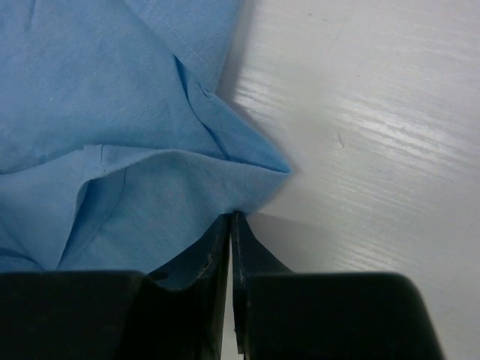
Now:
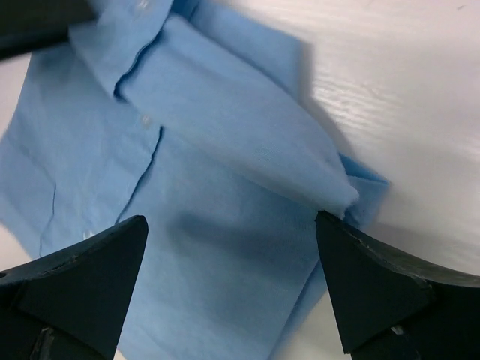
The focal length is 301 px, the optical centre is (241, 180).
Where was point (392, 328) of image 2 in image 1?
on the gripper
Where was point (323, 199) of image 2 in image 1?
moved
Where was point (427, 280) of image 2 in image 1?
on the gripper
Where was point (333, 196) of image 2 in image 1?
moved
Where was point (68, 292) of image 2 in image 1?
on the gripper
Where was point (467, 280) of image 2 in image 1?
on the gripper
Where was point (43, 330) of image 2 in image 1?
on the gripper
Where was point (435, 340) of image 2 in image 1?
on the gripper
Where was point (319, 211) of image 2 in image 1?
on the gripper
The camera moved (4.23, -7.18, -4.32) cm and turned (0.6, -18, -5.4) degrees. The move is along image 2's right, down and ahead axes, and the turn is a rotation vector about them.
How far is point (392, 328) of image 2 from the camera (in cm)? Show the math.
Match in image 1: it moves with the camera, so can't triangulate
Depth by eye ≈ 7.6 cm
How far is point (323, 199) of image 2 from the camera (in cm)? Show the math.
Match in image 1: it moved, so can't triangulate
Depth by eye ≈ 13.2 cm
